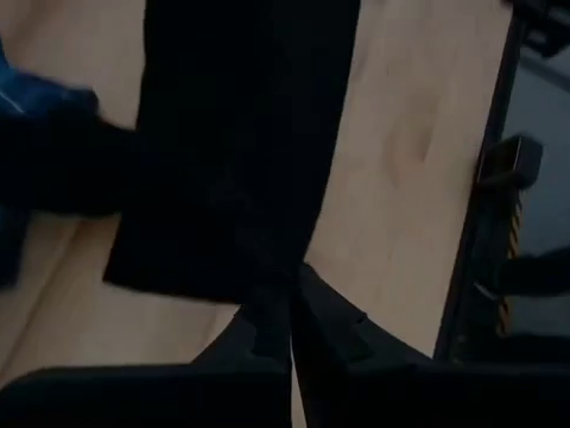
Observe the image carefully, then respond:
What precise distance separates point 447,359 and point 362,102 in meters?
0.27

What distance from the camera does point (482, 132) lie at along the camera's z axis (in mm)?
455

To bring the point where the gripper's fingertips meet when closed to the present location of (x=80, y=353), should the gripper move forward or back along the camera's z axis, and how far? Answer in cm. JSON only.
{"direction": "forward", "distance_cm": 18.6}

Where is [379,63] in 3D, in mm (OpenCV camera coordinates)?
(104, -167, 438)

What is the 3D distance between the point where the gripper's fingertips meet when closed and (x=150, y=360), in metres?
0.25

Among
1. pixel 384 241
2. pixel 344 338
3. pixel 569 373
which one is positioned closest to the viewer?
pixel 569 373

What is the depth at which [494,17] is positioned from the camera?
50.0cm

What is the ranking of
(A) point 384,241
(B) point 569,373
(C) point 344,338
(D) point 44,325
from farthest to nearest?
(A) point 384,241, (D) point 44,325, (C) point 344,338, (B) point 569,373

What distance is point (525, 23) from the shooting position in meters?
0.51

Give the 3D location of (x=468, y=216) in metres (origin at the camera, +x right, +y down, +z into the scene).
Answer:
(0.193, 0.003, 0.421)

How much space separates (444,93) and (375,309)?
0.854 ft

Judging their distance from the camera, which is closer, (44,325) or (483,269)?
(44,325)

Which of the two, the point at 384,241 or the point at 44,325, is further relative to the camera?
the point at 384,241

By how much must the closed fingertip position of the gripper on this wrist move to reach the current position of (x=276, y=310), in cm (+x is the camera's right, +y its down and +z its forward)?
(-0.4, -0.1, -3.4)

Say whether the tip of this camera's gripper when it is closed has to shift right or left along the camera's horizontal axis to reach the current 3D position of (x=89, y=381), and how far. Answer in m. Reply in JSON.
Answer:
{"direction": "left", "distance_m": 0.020}

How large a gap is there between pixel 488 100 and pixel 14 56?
1.652 ft

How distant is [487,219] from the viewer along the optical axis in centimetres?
41.1

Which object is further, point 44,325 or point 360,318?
point 44,325

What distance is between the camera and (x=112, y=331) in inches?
12.05

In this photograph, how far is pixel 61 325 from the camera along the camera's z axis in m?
0.30

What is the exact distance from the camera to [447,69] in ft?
1.51

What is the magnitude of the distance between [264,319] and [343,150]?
0.35 m

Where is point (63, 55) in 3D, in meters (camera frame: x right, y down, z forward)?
(-0.207, -0.148, 0.344)

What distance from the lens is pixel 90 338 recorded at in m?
0.30

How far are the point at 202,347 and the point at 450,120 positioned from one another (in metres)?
0.36

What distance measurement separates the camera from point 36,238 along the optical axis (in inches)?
11.99

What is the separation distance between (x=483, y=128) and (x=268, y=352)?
0.47 meters
